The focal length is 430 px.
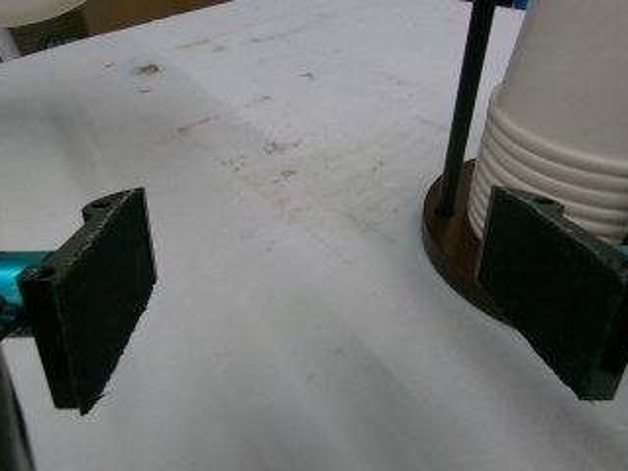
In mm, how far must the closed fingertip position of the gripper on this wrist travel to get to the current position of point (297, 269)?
66

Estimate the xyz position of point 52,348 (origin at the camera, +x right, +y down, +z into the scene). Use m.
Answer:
(-0.042, 0.018, 0.065)

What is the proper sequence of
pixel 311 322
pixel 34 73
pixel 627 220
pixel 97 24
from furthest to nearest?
pixel 97 24 > pixel 34 73 > pixel 311 322 > pixel 627 220

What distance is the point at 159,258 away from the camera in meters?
0.189

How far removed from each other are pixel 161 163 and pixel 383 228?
0.142 metres

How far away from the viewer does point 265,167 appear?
0.790ft

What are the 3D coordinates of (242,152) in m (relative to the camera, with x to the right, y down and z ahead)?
(-0.044, -0.051, 0.257)

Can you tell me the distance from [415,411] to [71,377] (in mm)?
99

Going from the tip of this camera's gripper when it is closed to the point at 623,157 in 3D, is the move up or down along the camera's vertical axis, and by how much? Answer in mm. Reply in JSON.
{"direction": "up", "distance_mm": 27}

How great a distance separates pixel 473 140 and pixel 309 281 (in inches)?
5.49

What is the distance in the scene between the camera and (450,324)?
15.4 cm

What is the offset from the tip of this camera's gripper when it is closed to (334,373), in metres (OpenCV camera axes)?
(0.006, 0.039, 0.028)

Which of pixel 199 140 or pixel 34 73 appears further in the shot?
pixel 34 73

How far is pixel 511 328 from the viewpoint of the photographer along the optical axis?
0.496 feet

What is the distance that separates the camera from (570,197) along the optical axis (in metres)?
0.130

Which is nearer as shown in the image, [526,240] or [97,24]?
[526,240]

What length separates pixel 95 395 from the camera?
0.074m

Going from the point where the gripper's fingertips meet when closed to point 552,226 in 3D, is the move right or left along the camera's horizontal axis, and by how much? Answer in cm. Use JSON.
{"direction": "right", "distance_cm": 4.5}

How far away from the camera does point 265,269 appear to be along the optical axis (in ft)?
0.588

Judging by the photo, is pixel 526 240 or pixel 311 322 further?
pixel 311 322

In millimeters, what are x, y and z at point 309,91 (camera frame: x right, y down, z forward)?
(-4, -108, 320)

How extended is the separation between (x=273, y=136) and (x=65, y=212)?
12.9cm

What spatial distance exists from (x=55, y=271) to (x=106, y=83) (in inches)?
14.29

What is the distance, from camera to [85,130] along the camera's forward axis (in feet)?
0.979

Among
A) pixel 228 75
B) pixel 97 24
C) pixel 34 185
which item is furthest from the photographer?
pixel 97 24

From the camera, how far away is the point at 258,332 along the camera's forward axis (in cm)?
15.5

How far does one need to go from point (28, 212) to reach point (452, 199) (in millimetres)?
218
